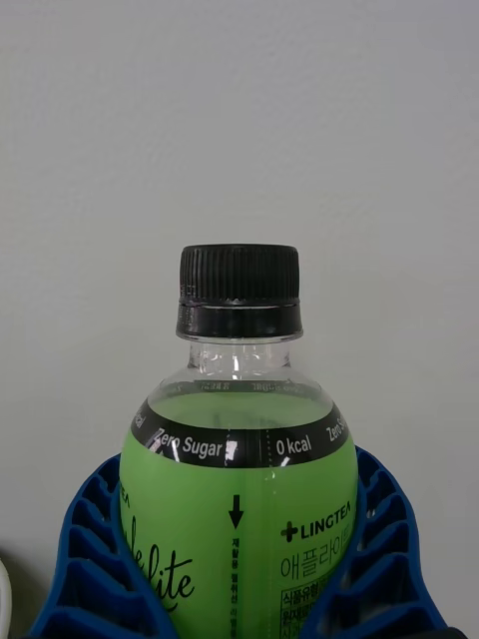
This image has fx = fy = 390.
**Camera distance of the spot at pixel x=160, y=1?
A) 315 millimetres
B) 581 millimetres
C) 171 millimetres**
C

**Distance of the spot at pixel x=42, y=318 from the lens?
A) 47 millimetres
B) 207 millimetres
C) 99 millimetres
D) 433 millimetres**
B

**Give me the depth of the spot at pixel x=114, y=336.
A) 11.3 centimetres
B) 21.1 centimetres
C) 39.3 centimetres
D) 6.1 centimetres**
B

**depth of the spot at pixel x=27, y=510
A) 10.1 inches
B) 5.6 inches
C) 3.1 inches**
A

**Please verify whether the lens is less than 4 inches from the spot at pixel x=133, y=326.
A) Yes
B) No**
B

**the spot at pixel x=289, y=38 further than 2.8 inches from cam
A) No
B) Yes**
B

